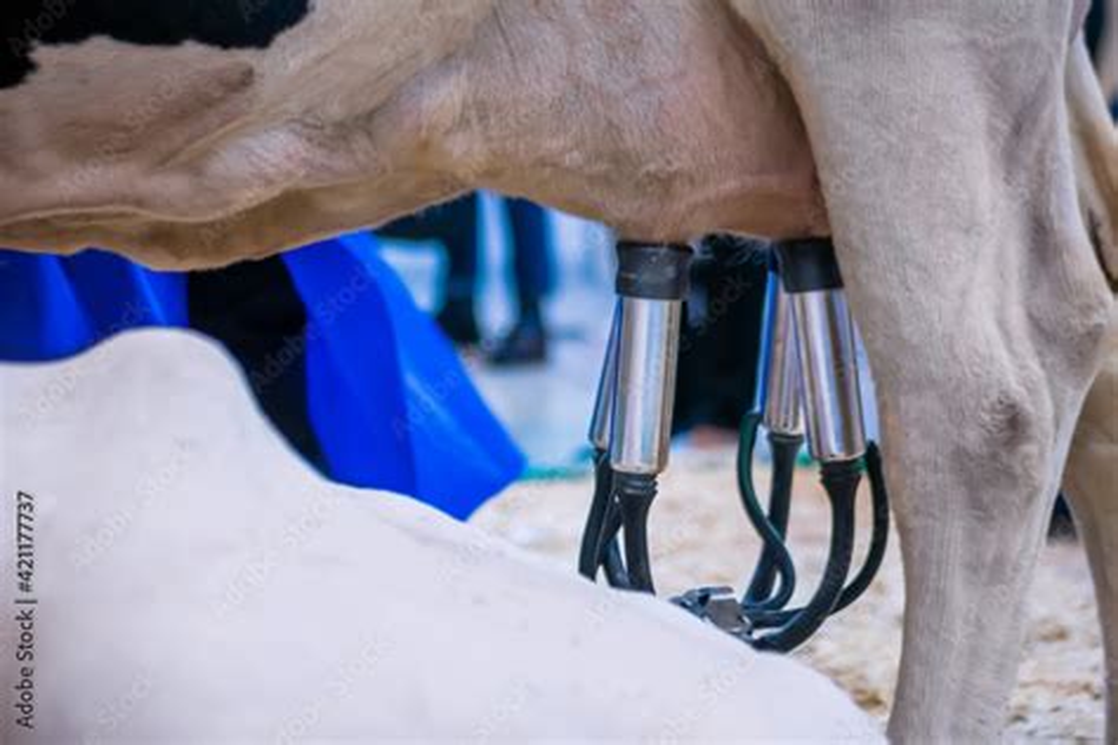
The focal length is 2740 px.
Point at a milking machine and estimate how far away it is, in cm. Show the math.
Position in the image: (781, 413)
Edge pixels: (687, 248), (772, 649)
Apparent span = sqrt((772 - 687)^2 + (649 - 248)^2) = 410 px
True span: about 30.8 cm
Distance = focal length * true span / apparent span = 2740 * 30.8 / 410 = 205.8 cm
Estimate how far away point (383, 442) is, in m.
2.432
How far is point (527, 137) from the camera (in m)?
1.939
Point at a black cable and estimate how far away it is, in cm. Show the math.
Position in the image: (763, 517)
Edge pixels: (741, 420), (781, 607)
Apparent span = sqrt((781 - 741)^2 + (607 - 420)^2) = 191 px
True span: about 14.7 cm
Distance = focal length * true span / apparent span = 2740 * 14.7 / 191 = 210.9 cm
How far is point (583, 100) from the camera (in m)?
1.928
